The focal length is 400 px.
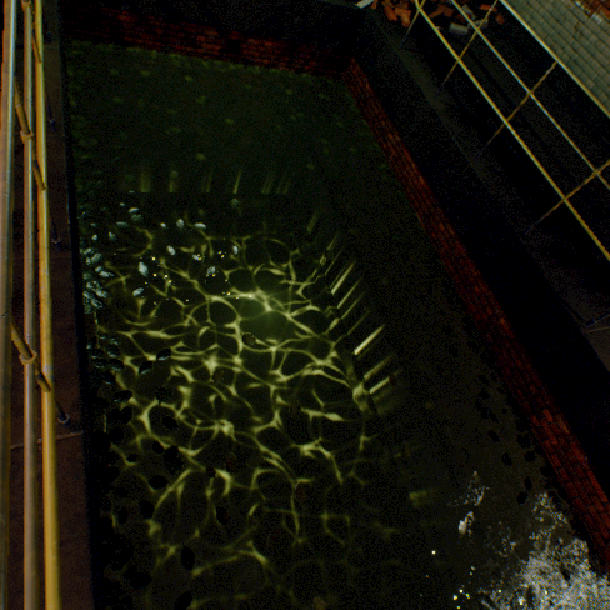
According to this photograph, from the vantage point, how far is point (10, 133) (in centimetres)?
154

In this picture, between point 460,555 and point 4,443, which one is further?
point 460,555

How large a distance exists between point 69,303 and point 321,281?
677 centimetres

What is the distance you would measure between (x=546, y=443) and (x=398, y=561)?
369 centimetres

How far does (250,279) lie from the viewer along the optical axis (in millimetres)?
9344

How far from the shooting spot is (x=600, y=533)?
434cm

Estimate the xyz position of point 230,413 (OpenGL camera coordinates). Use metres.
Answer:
(-1.45, -2.10, -7.68)

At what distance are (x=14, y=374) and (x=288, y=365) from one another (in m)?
6.35

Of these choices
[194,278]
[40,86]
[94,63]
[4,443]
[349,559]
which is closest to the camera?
[4,443]

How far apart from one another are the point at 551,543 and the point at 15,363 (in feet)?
19.2

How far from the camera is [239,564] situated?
6423mm

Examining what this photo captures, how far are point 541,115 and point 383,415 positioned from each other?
5593mm

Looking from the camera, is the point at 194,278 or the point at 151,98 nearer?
the point at 151,98

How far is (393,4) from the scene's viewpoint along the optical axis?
7.30 m

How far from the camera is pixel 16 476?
6.69ft

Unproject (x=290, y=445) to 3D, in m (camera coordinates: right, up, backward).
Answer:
(-0.29, -2.72, -7.69)

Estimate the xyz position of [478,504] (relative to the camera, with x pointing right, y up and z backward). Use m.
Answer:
(2.48, -2.87, -5.80)

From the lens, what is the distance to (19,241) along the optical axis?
2703 millimetres

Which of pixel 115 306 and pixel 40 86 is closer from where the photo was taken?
pixel 40 86

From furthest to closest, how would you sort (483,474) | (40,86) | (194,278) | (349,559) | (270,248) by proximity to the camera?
(270,248) > (194,278) > (349,559) > (483,474) > (40,86)

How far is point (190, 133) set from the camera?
307 inches

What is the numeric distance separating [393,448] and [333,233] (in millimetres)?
4516

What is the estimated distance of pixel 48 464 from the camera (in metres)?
1.65
